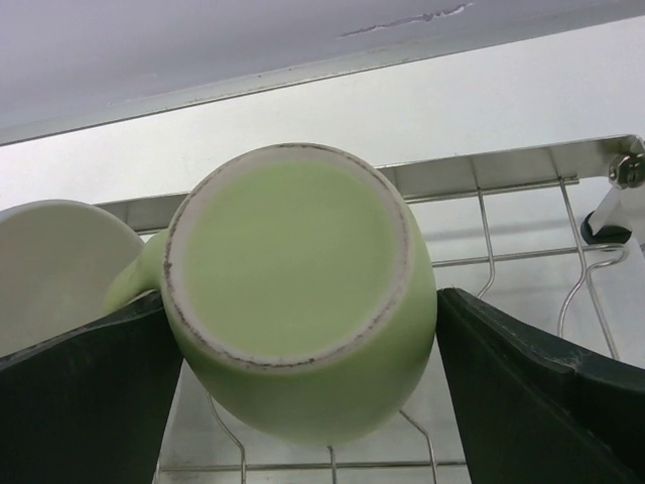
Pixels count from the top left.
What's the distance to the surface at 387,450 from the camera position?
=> roughly 21.3 cm
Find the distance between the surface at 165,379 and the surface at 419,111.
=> roughly 25.0 cm
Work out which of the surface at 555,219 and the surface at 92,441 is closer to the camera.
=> the surface at 92,441
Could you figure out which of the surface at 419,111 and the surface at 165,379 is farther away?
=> the surface at 419,111
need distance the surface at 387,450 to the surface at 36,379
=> roughly 18.1 cm
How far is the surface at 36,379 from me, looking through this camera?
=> roughly 7.1 cm
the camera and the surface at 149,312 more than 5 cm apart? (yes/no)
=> yes
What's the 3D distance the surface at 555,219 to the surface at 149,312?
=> roughly 22.7 cm
